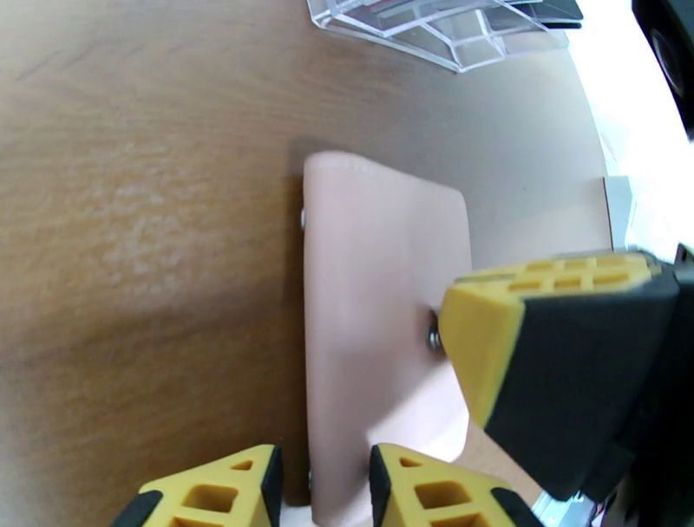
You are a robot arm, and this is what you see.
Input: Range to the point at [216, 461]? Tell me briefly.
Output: About 7.5 centimetres.
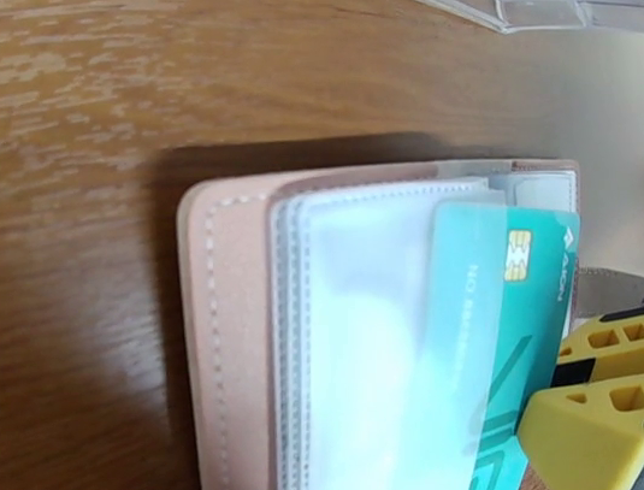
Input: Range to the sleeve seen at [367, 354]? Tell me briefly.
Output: About 8.7 centimetres.
